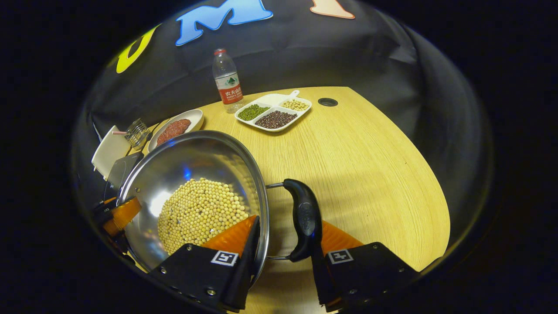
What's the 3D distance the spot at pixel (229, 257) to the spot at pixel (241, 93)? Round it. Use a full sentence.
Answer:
The distance of the spot at pixel (229, 257) from the spot at pixel (241, 93) is about 16 inches.
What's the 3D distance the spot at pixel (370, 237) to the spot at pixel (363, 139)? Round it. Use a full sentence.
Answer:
The distance of the spot at pixel (370, 237) from the spot at pixel (363, 139) is about 8 inches.
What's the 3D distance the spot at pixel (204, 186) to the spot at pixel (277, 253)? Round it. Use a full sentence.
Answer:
The distance of the spot at pixel (204, 186) from the spot at pixel (277, 253) is about 6 inches.
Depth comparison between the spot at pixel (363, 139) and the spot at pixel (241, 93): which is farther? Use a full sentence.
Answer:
Out of the spot at pixel (363, 139) and the spot at pixel (241, 93), the one further from the camera is the spot at pixel (241, 93).
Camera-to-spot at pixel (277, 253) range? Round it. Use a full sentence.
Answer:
The camera's distance to the spot at pixel (277, 253) comes out to 5 inches.
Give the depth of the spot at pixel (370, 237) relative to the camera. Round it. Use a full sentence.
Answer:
The z-distance from the camera to the spot at pixel (370, 237) is 5 inches.
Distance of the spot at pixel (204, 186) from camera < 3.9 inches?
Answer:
No.
